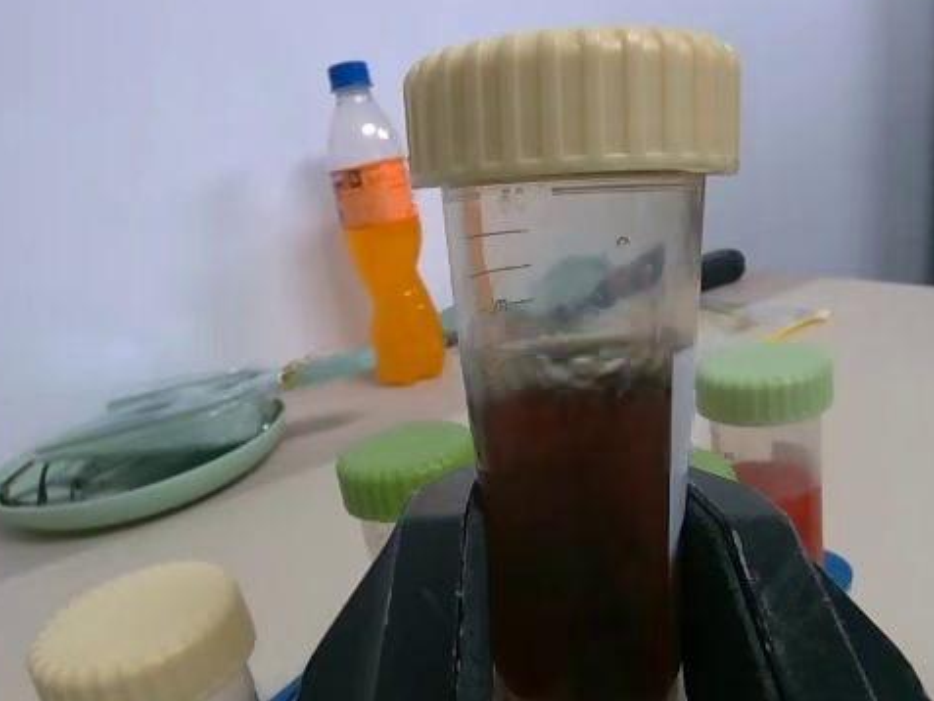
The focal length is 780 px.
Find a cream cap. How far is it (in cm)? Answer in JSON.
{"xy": [159, 637], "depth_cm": 12.6}
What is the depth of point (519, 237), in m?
0.073
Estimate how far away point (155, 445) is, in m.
0.473
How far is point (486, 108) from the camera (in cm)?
6.6
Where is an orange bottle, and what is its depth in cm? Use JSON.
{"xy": [376, 206], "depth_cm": 58.9}
